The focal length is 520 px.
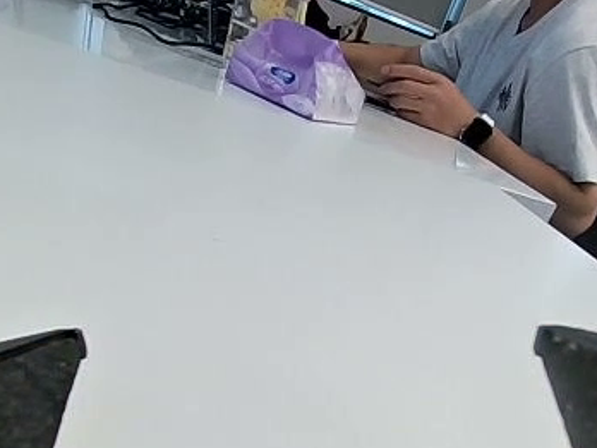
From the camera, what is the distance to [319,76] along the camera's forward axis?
612 millimetres

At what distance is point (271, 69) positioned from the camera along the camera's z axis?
2.040ft

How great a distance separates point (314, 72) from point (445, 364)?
463mm

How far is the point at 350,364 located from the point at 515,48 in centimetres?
91.3

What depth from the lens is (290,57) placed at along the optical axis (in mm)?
624

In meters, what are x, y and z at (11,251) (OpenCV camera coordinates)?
(-0.099, 0.010, 0.188)

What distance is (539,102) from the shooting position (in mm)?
888

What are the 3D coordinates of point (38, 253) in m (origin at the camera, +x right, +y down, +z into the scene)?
(-0.092, 0.011, 0.192)

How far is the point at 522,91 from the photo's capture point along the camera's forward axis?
0.912 meters

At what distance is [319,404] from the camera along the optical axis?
6.31 inches

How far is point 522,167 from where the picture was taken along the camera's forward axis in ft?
2.785

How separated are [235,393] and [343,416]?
35 mm

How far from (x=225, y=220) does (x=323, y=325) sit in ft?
0.292

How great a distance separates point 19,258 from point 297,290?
0.104 m

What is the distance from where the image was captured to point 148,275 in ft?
0.657

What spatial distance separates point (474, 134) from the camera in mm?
857

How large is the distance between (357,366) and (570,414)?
0.108 metres

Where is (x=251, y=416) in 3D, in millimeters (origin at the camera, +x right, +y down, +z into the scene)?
(-14, 56, 146)
